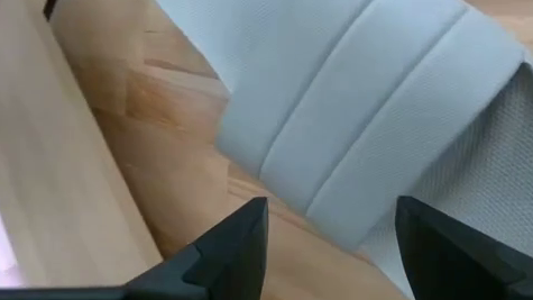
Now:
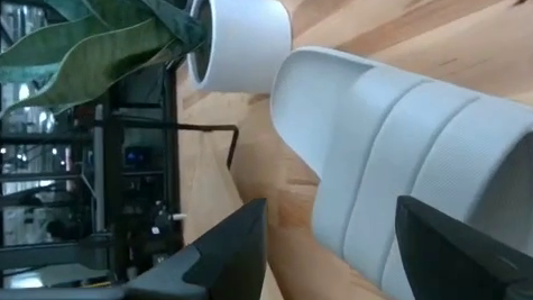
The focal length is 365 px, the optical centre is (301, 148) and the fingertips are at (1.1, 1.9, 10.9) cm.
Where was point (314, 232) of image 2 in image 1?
[219, 144]
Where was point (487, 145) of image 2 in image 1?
[484, 72]
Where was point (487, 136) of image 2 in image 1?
[484, 62]
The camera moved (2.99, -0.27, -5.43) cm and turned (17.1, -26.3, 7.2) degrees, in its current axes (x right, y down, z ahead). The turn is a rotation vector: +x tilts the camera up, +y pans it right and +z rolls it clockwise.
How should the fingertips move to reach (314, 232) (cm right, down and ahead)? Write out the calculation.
Same point in image 1: (219, 144)
Lens distortion: small
Without the rotation = (219, 144) rotated by (-17.1, 26.3, -7.2) degrees = (398, 258)
Parallax in x = 398 - 314 = 84 px
Pixels from centre = 398 - 301 = 97 px
Depth = (focal length * move right - pixels from centre * move ahead) / parallax = (365 * 2.99 - 97 * (-5.43)) / 84 = (1091.35 - (-526.71)) / 84 = 1618.06 / 84 = 19.3 cm
Right of the camera = (x - centre x) * depth / focal length = (314 - 301) * 19.3 / 365 = 0.7 cm
Down from the camera = (y - centre y) * depth / focal length = (232 - 148) * 19.3 / 365 = 4.4 cm
From the fingertips = (right, down, depth) - fingertips = (0.7, 4.4, 19.3) - (1.1, 1.9, 10.9) = (-0.4, 2.5, 8.4) cm
If I closed now, would that point be between the fingertips? no
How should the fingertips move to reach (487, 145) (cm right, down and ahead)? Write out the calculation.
Same point in image 1: (484, 72)
Lens distortion: small
Without the rotation = (484, 72) rotated by (-17.1, 26.3, -7.2) degrees = (758, 130)
Parallax in x = 758 - 487 = 271 px
Pixels from centre = 758 - 301 = 457 px
Depth = (focal length * move right - pixels from centre * move ahead) / parallax = (365 * 2.99 - 457 * (-5.43)) / 271 = (1091.35 - (-2481.51)) / 271 = 3572.86 / 271 = 13.2 cm
Right of the camera = (x - centre x) * depth / focal length = (487 - 301) * 13.2 / 365 = 6.7 cm
Down from the camera = (y - centre y) * depth / focal length = (145 - 148) * 13.2 / 365 = -0.1 cm
From the fingertips = (right, down, depth) - fingertips = (6.7, -0.1, 13.2) - (1.1, 1.9, 10.9) = (5.6, -2.0, 2.3) cm
If I closed now, would that point be between the fingertips? no
